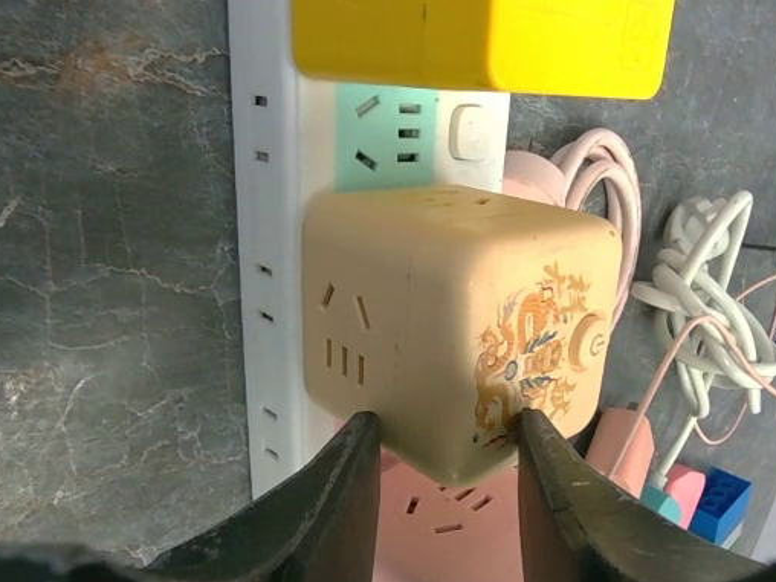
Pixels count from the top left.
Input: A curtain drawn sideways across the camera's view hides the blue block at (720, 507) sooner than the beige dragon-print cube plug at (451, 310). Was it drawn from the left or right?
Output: right
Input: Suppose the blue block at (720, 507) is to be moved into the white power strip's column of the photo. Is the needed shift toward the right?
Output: no
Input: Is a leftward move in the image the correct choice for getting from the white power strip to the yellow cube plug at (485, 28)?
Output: no
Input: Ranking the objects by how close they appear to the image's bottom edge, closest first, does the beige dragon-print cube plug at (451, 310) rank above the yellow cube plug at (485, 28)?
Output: yes
